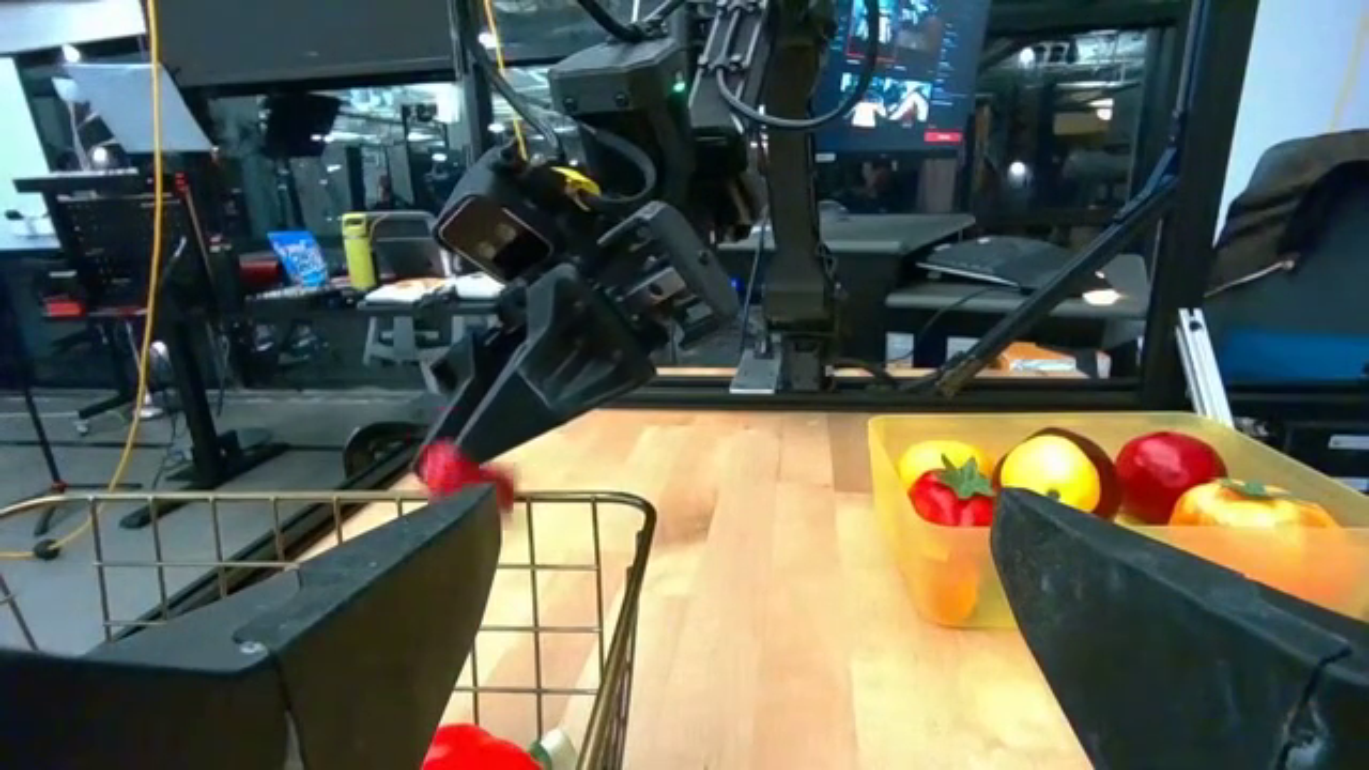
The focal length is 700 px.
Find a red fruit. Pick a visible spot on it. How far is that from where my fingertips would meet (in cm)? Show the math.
Where the fingertips would meet: at (755, 513), depth ~ 11.0 cm
Red fruit: at (1166, 460), depth ~ 39.9 cm
Ahead = object depth - fingertip depth = 39.9 - 11.0 = 28.9 cm
Right of the fingertips ~ 26.7 cm
Down from the fingertips ~ 2.1 cm
Distance = sqrt(ahead**2 + right**2 + down**2) = sqrt(28.9**2 + 26.7**2 + 2.1**2) = 39.4 cm
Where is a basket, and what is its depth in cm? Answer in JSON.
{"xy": [544, 681], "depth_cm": 36.6}
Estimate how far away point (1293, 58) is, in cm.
177.6
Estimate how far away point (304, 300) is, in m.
2.02
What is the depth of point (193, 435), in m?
2.48
